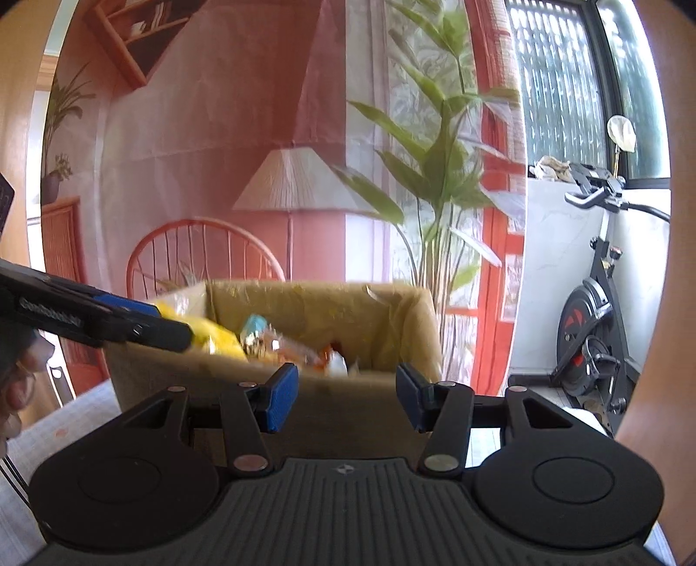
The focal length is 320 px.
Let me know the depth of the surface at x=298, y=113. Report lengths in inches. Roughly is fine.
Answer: I'd say 22 in.
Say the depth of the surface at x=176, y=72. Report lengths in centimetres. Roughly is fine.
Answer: Approximately 52 cm.
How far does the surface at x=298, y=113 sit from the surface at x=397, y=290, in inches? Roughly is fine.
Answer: It comes to 16 in.
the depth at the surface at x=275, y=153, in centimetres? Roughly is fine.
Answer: Looks like 57 cm.
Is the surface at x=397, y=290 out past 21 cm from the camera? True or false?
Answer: true
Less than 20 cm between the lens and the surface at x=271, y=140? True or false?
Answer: false
